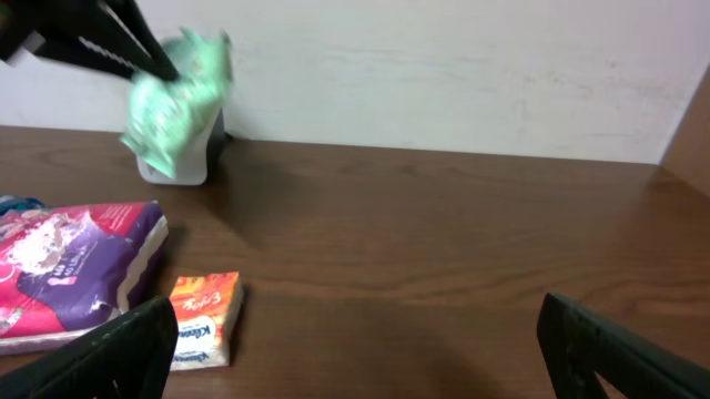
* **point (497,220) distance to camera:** 441 millimetres
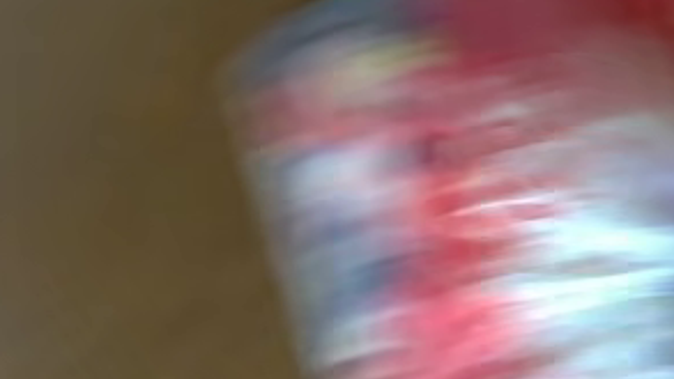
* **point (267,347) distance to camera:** 230 millimetres
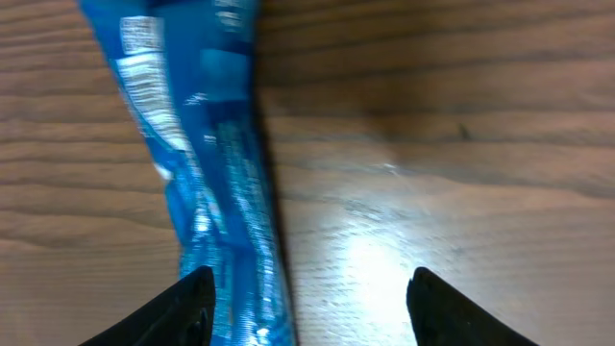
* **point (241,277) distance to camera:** 126 millimetres
